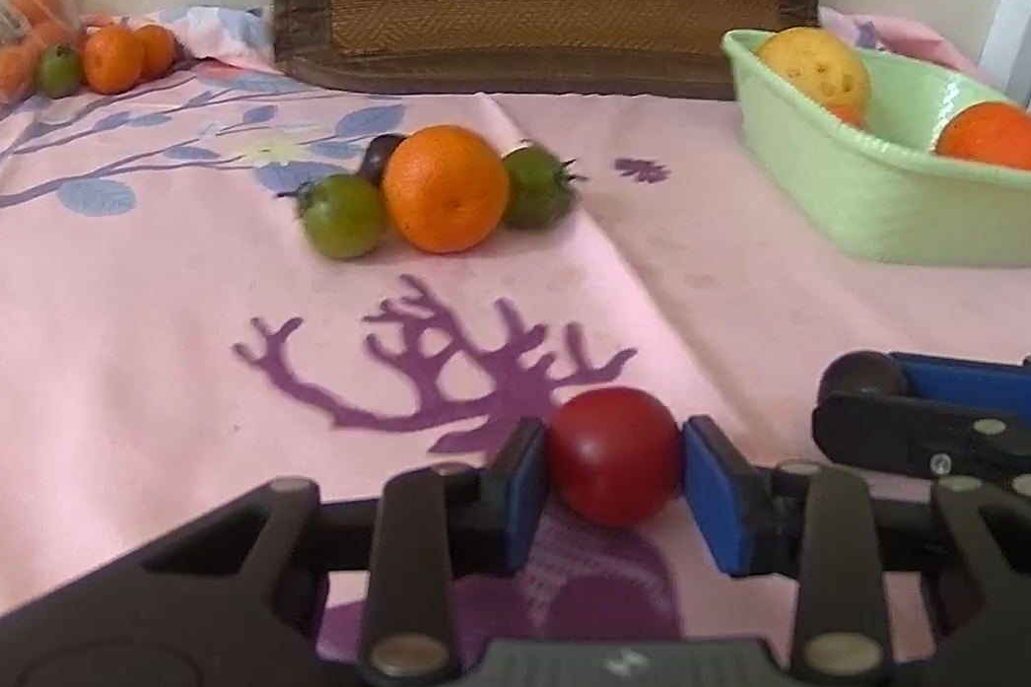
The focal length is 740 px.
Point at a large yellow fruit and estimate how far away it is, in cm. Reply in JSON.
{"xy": [812, 59], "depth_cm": 33.6}
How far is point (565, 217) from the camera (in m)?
0.263
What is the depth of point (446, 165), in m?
0.217
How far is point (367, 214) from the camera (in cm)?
21.6
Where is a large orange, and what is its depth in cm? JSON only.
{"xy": [446, 179], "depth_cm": 21.6}
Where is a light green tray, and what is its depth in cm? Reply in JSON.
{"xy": [889, 202], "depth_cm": 26.1}
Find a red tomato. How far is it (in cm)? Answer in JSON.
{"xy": [615, 450], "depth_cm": 14.0}
